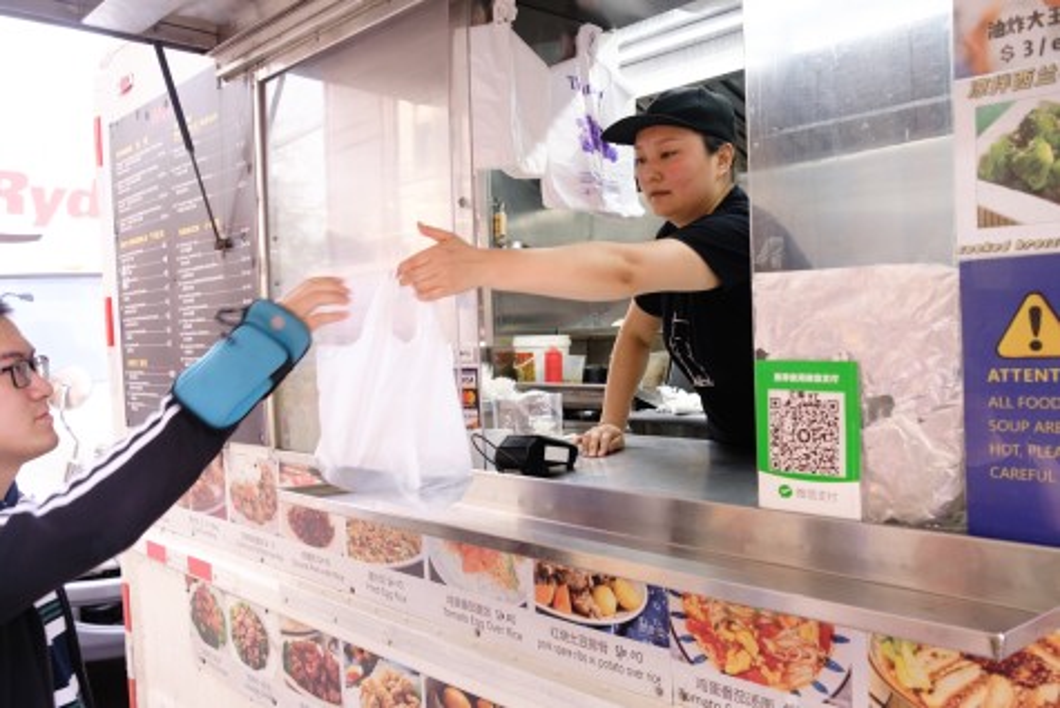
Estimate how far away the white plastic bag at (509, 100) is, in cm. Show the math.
Endpoints: (509, 26), (511, 176)
Physical span ≈ 36.8 cm
Span in the image = √((511 - 509)² + (176 - 26)²) = 150 px
Focal length ≈ 820 px
Distance from the camera = focal length × physical span / span in the image = 820 × 36.8 / 150 = 201.2 cm
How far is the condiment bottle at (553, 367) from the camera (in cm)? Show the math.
Endpoints: (553, 346), (553, 383)
Physical span ≈ 15.3 cm
Span in the image = 383 - 346 = 37 px
Distance from the camera = focal length × physical span / span in the image = 820 × 15.3 / 37 = 339.1 cm
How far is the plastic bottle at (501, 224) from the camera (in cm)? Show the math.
Endpoints: (499, 201), (500, 247)
Physical span ≈ 12.8 cm
Span in the image = √((500 - 499)² + (247 - 201)²) = 46 px
Distance from the camera = focal length × physical span / span in the image = 820 × 12.8 / 46 = 228.2 cm
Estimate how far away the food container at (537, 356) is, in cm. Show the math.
Endpoints: (511, 344), (570, 344)
Physical span ≈ 22.9 cm
Span in the image = 570 - 511 = 59 px
Distance from the camera = focal length × physical span / span in the image = 820 × 22.9 / 59 = 318.3 cm
